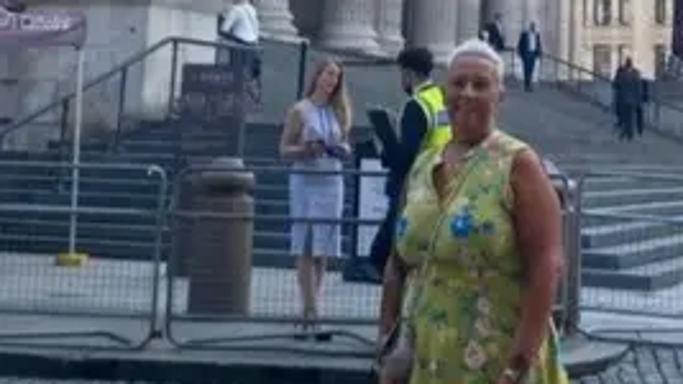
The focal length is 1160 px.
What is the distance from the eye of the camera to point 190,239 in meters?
9.77

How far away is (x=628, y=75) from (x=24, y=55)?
1422cm

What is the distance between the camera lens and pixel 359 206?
10146 millimetres

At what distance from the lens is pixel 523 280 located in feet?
10.2

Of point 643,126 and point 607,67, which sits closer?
point 643,126

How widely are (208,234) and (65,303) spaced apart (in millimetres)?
1658

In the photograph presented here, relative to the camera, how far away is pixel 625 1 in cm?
7559

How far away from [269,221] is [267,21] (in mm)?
17735

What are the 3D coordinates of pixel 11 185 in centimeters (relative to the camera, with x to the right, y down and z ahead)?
(-444, -6, 1657)

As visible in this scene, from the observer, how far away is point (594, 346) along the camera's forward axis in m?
9.51

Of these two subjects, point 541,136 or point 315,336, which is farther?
point 541,136

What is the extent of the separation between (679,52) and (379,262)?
99.4ft

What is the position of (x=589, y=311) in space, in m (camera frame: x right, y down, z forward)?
(2.41, 1.15, 11.11)

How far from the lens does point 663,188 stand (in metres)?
20.7

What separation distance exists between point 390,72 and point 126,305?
54.4ft

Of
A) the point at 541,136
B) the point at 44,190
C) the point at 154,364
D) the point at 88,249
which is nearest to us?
the point at 154,364

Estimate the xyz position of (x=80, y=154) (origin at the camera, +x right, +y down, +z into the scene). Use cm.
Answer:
(-367, -50, 1726)

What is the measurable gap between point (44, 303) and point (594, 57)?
6972cm

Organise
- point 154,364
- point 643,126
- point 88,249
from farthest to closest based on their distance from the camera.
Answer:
point 643,126 → point 88,249 → point 154,364

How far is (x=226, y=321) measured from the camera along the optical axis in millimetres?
9743

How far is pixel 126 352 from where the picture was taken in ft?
29.5

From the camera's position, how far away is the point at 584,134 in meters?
26.4

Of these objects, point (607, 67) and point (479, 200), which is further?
point (607, 67)
